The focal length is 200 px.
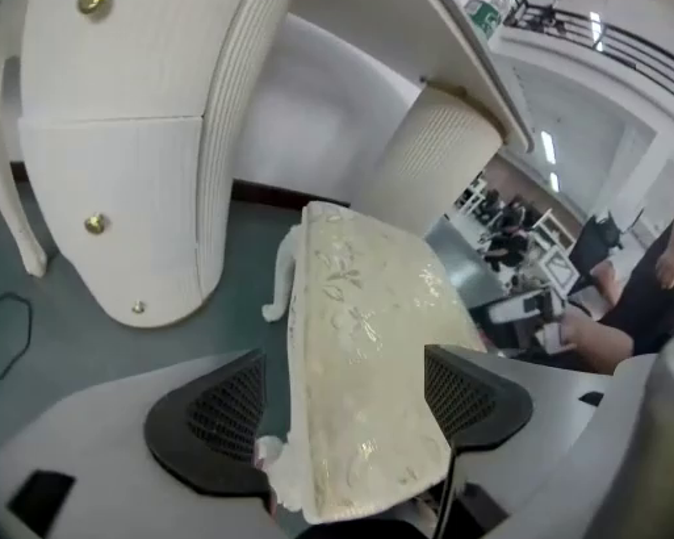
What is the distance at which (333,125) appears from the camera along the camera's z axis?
69.0 centimetres

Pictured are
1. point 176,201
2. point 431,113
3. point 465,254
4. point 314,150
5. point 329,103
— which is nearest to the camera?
point 176,201

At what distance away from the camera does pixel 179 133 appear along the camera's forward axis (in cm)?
16.6

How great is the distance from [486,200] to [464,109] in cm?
697.2

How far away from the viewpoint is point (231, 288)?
566mm

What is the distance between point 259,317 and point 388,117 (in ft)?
3.060

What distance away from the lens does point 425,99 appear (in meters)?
0.393

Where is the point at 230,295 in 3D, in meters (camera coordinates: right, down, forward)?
(-0.311, 0.078, 0.551)

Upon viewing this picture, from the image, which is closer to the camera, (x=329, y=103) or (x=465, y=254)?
(x=329, y=103)

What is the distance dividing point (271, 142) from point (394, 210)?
1.803 ft

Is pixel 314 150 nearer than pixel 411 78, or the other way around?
pixel 411 78

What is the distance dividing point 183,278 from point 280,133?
629 mm

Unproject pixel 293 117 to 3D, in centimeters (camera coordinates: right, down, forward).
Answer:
(-17.0, -56.6, 62.2)

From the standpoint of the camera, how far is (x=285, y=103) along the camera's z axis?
0.569 metres

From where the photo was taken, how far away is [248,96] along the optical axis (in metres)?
0.245

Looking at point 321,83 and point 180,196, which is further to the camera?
point 321,83

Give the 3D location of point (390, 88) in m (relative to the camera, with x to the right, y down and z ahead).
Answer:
(0.214, -0.738, 0.612)

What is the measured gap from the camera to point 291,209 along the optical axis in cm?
95.1

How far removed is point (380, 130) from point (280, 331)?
899 mm

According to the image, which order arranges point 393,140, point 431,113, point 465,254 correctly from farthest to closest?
point 465,254, point 393,140, point 431,113

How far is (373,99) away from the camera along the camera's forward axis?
636mm

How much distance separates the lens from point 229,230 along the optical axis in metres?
0.696

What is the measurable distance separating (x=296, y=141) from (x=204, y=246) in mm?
589
